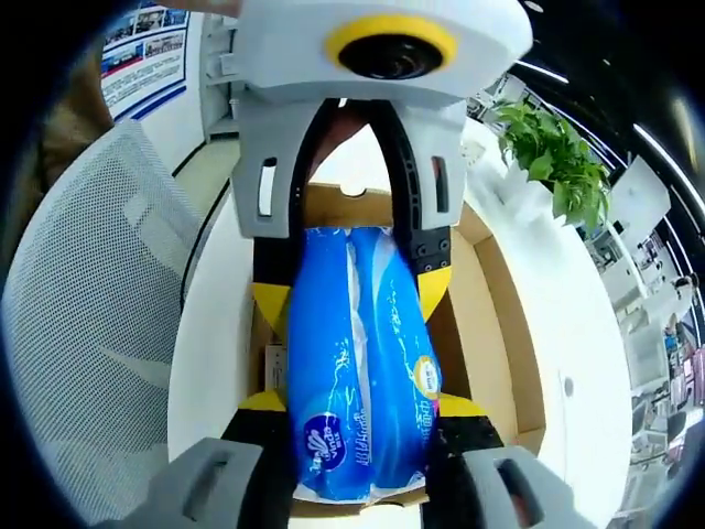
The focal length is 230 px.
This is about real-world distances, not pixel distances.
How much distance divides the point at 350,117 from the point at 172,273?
28.5cm

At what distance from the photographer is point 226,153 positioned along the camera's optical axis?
1.594m

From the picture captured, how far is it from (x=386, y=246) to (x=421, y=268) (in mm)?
20

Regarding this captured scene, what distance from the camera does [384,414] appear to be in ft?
0.237

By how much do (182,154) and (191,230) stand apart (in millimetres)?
2004

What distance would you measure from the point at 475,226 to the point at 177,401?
43.6cm

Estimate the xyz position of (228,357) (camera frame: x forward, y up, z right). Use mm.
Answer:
(199, -74, -134)

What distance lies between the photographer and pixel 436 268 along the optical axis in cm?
11.3

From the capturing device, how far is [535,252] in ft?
1.440

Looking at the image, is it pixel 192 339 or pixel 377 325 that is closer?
pixel 377 325

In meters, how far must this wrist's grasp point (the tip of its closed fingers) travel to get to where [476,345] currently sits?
0.109

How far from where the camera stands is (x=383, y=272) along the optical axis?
0.339ft

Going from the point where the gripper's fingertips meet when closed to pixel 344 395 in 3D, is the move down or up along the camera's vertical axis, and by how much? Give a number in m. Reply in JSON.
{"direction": "up", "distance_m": 0.017}

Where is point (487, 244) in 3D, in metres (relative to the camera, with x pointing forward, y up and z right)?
(0.323, 0.062, 0.195)

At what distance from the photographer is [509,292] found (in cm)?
27.7

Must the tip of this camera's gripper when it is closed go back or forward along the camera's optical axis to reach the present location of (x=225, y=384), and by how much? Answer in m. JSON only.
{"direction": "forward", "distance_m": 0.057}

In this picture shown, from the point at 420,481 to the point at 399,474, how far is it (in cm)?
1.0

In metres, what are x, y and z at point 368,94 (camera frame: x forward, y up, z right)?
(0.063, 0.069, 0.002)

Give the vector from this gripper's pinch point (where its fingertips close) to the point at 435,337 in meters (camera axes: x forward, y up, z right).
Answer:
(0.070, 0.007, 0.054)

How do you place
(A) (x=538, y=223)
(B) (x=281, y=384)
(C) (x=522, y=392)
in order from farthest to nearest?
(A) (x=538, y=223) → (C) (x=522, y=392) → (B) (x=281, y=384)

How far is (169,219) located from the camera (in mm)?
215

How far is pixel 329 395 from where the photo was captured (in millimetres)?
73

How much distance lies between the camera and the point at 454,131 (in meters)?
0.079

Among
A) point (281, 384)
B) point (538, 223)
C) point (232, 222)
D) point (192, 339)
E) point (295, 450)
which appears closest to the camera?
point (295, 450)

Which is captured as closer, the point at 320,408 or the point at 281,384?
the point at 320,408

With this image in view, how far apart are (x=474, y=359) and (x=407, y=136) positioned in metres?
0.172

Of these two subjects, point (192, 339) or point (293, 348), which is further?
point (192, 339)
